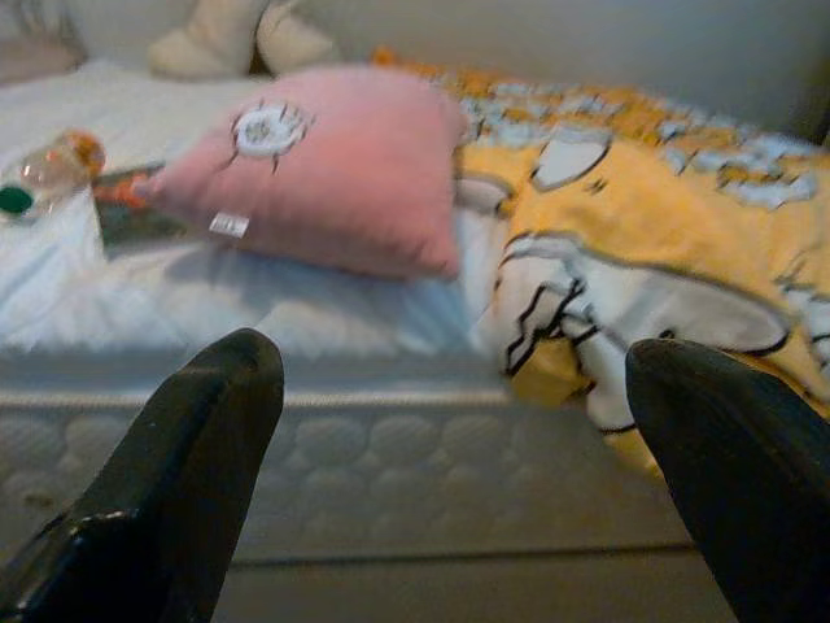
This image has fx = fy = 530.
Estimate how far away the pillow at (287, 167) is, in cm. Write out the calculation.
Real span: about 23.8 cm
Endpoints: (171, 163), (451, 174)
Span in the image = sqrt((451 - 171)^2 + (174 - 163)^2) = 280 px
Distance from the camera = focal length * real span / span in the image = 530 * 23.8 / 280 = 45.0 cm
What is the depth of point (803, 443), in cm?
6.3
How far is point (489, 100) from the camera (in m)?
1.143
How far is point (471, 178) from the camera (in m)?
0.613
